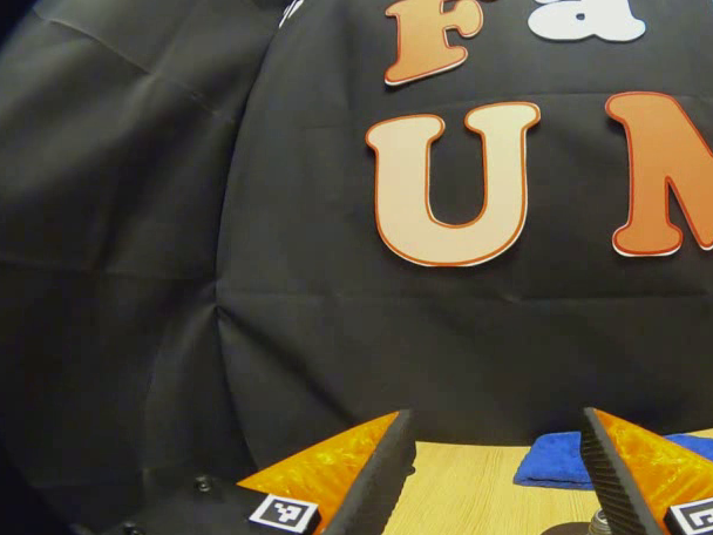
What's the depth to the point at x=647, y=412?
=> 39.3 cm
In this picture, how far from the camera is the point at x=528, y=63?
=> 46.0 cm
Camera distance of the point at x=423, y=397?
=> 54.5 cm
Say whether the point at x=475, y=4 sits closer to the lens than the point at x=666, y=489 does. Answer yes or no.
=> no
Are the camera and the point at x=554, y=59 separated by more than 20 cm? Answer yes or no.
=> yes
